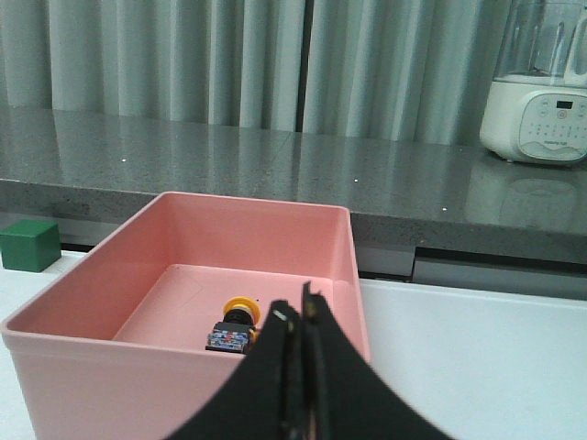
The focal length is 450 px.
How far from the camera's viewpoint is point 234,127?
1.104m

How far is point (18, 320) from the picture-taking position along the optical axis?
0.310 m

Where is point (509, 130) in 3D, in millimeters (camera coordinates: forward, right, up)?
(925, 445, 160)

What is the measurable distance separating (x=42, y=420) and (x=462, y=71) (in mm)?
1089

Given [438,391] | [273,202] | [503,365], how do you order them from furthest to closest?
1. [273,202]
2. [503,365]
3. [438,391]

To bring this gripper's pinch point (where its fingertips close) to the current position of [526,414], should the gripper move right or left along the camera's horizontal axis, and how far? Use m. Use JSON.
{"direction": "right", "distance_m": 0.203}

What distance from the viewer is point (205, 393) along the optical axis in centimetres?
29.3

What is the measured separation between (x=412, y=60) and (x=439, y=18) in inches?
4.89

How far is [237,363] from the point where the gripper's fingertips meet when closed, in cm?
18.1

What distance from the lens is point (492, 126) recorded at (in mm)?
977

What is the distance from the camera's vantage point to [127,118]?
1.081 meters

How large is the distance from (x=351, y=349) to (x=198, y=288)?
484 mm

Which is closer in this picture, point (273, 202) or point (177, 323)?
point (177, 323)

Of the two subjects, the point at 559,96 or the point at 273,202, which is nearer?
the point at 273,202

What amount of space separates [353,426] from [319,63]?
3.748 ft

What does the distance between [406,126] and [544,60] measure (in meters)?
0.332

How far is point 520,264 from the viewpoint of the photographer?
0.608 metres

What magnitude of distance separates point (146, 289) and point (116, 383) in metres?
0.234

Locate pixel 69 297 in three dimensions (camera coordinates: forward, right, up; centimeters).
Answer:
(36.9, -18.0, -7.2)

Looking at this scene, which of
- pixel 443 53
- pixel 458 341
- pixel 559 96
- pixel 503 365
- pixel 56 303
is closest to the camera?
pixel 56 303

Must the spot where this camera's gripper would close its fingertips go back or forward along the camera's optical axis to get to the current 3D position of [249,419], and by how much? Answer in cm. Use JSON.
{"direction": "back", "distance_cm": 5.2}

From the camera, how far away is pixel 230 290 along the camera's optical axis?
551 millimetres

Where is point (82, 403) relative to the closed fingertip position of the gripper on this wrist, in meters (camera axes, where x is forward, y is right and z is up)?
(0.188, -0.142, -0.098)

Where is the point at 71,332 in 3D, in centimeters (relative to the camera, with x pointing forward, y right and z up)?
(37.4, -18.0, -10.1)

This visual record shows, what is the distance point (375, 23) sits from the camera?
1.090 meters

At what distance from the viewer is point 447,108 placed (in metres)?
1.147
